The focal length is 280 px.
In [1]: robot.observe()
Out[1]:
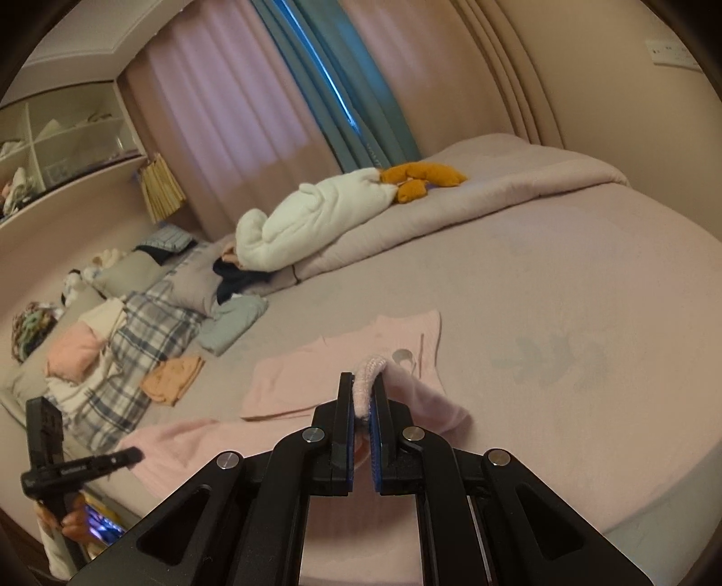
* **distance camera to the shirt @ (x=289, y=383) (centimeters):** 48
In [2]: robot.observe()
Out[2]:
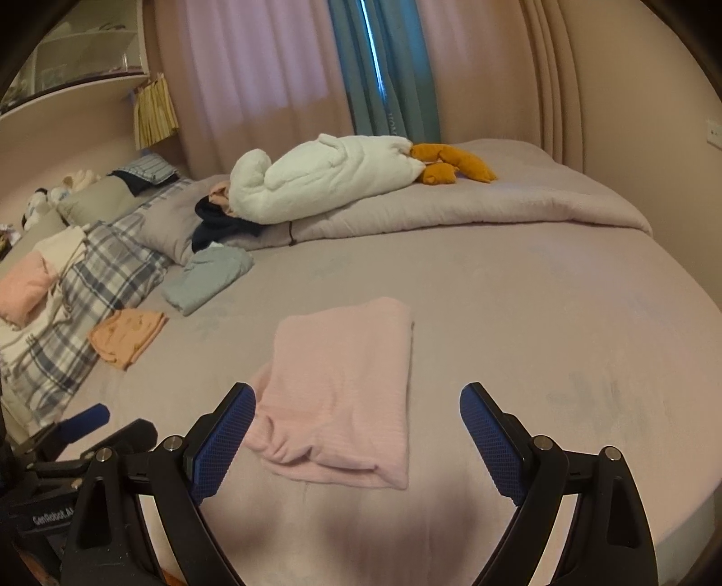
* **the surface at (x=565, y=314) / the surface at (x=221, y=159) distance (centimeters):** 169
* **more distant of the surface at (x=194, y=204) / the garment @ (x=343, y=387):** surface at (x=194, y=204)
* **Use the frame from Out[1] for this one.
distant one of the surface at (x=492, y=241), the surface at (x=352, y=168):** surface at (x=352, y=168)
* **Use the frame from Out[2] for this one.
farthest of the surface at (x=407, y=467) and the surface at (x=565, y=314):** surface at (x=565, y=314)
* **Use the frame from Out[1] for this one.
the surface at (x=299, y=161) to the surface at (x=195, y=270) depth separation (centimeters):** 36
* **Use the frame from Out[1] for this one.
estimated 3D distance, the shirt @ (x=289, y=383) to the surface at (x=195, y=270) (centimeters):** 85
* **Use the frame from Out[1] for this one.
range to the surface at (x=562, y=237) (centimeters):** 45
